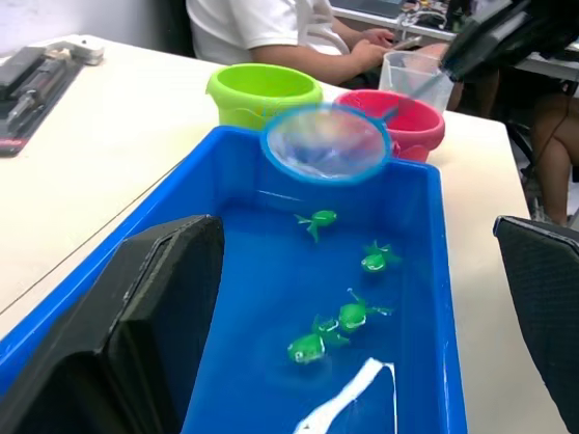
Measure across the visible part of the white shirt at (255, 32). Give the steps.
Actual size ≈ 32.0 cm
Endpoints: (192, 32), (333, 32)
Size in the image = 333 - 192 = 141 px
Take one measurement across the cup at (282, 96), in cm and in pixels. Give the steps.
Actual size ≈ 10.7 cm
Endpoints: (211, 96), (322, 96)
Size in the image = 322 - 211 = 111 px
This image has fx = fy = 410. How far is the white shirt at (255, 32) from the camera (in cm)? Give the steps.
Depth = focal length * actual size / size in the image = 410 * 32.0 / 141 = 93.0 cm
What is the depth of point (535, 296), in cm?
8.1
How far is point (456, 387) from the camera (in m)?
0.179
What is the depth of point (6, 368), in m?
0.155
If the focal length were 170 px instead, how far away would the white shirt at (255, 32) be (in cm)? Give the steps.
Depth = focal length * actual size / size in the image = 170 * 32.0 / 141 = 38.6 cm
